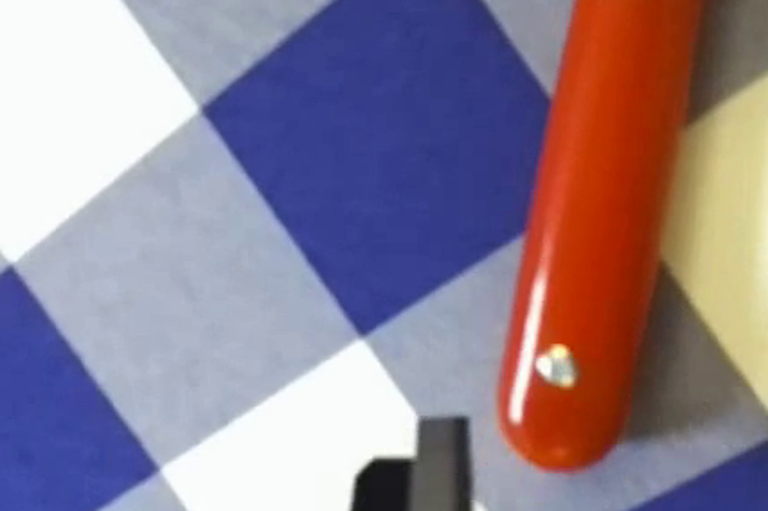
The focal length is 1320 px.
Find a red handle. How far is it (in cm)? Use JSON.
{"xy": [612, 110], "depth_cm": 15.9}
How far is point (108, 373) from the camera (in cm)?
21.3
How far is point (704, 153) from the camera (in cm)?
17.1
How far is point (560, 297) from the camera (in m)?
0.167
